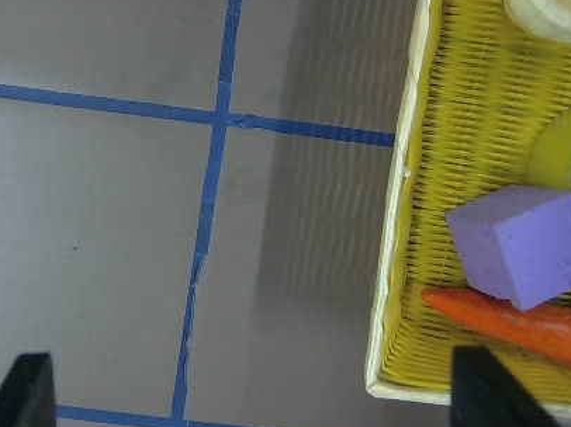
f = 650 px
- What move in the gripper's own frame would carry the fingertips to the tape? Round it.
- It needs 23 centimeters right, 1 centimeter up and 28 centimeters forward.
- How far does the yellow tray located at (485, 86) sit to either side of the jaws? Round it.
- Probably 19 centimeters right.
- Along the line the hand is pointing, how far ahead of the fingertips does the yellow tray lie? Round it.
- 32 centimeters forward.
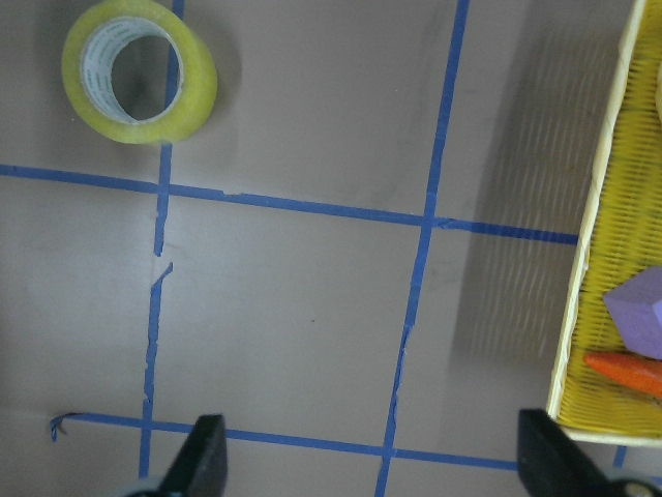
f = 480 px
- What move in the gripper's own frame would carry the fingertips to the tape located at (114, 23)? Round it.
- It needs 18 centimeters left, 21 centimeters up and 23 centimeters forward.
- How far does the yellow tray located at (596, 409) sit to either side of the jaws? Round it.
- Probably 22 centimeters right.
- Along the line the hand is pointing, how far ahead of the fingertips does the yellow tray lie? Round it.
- 26 centimeters forward.
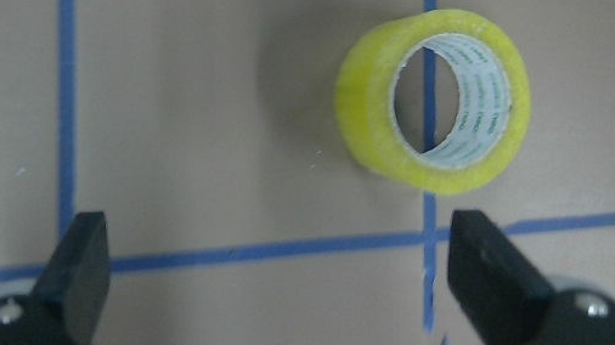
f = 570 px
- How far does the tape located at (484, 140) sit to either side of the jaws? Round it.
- Probably 14 centimeters right.
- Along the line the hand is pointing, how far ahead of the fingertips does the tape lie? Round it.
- 20 centimeters forward.
